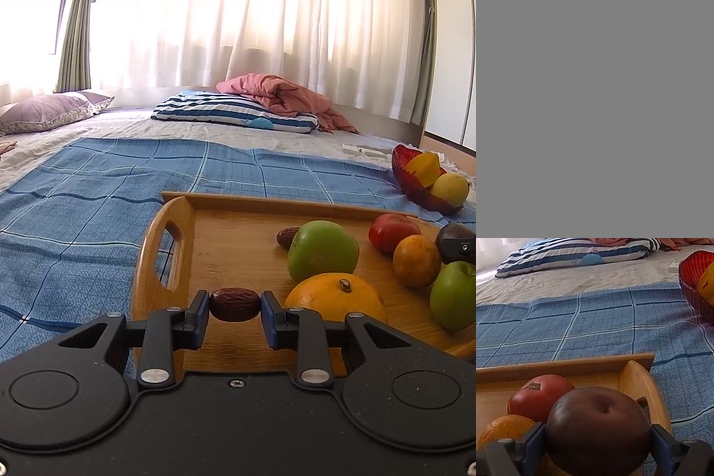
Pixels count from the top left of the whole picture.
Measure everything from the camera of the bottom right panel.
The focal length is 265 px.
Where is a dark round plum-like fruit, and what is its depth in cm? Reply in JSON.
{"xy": [598, 437], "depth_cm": 11.1}
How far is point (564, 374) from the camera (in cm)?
29.8
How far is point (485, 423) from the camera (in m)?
0.24
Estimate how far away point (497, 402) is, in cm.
27.5
